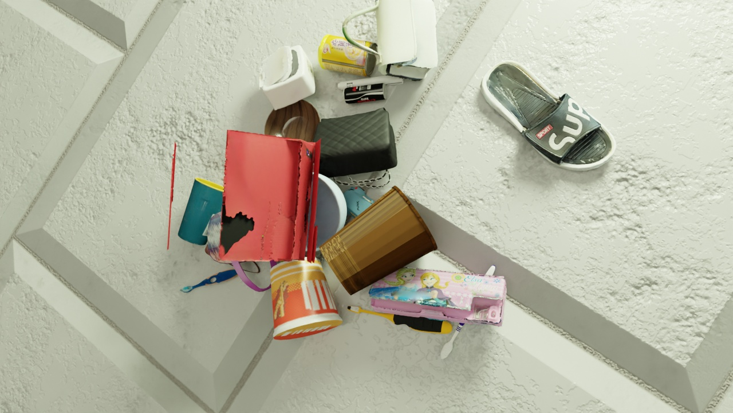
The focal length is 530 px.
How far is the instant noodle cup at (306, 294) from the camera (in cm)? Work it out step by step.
Opposite edges: (305, 260), (305, 336)
Real size ≈ 13.9 cm
Size in pixels = 336 − 260 = 76 px
Depth = focal length × real size / size in pixels = 530 × 13.9 / 76 = 96.9 cm
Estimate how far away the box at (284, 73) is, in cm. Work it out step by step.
Opposite edges: (259, 87), (311, 64)
Real size ≈ 11.1 cm
Size in pixels = √((311 − 259)² + (87 − 64)²) = 57 px
Depth = focal length × real size / size in pixels = 530 × 11.1 / 57 = 103.2 cm
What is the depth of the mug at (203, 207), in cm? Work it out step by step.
Opposite edges: (211, 182), (192, 243)
Real size ≈ 12.9 cm
Size in pixels = √((211 − 192)² + (243 − 182)²) = 64 px
Depth = focal length × real size / size in pixels = 530 × 12.9 / 64 = 106.8 cm
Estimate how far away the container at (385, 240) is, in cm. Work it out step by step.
Opposite edges: (333, 272), (419, 215)
Real size ≈ 17.8 cm
Size in pixels = √((419 − 333)² + (272 − 215)²) = 103 px
Depth = focal length × real size / size in pixels = 530 × 17.8 / 103 = 91.6 cm
